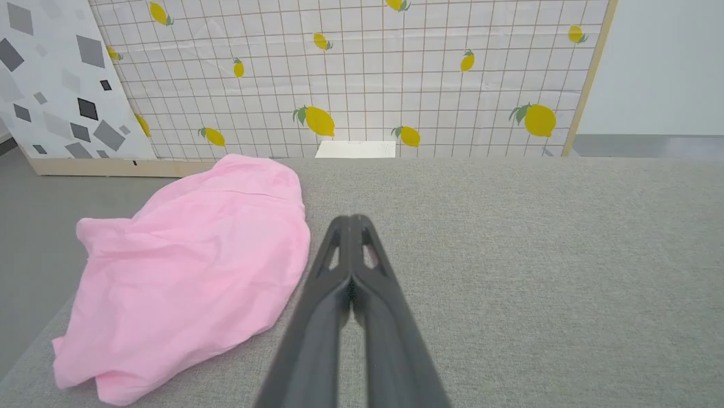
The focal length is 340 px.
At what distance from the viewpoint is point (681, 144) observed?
1.11 m

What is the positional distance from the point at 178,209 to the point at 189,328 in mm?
111

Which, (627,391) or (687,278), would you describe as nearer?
(627,391)

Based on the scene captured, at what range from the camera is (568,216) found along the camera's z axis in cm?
35.0

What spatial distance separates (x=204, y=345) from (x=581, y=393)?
0.24 metres

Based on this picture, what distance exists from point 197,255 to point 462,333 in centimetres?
21.0

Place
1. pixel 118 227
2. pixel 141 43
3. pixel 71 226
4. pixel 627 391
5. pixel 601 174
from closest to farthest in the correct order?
pixel 627 391 → pixel 118 227 → pixel 601 174 → pixel 141 43 → pixel 71 226

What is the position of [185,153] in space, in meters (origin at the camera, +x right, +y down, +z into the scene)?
(-0.589, -0.170, 1.087)

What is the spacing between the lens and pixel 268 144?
3.419 feet

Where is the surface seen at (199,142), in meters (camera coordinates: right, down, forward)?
(-0.525, -0.200, 1.058)

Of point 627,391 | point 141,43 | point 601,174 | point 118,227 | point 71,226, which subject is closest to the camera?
point 627,391

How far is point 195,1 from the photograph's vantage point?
809 mm

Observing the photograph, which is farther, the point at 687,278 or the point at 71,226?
the point at 71,226

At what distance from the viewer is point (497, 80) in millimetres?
876

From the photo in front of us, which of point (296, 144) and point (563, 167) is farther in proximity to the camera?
point (296, 144)

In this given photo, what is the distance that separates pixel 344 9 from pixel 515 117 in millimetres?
518

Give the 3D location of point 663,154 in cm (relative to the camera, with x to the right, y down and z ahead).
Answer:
(96.4, -16.0, 113.1)

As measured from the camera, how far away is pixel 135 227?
27.1 centimetres

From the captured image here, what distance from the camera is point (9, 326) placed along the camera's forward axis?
71.8cm

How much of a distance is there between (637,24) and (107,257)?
1.25 meters

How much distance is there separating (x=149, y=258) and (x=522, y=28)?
2.906 feet

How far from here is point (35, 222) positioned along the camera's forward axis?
3.312ft

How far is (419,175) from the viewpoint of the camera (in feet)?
1.41
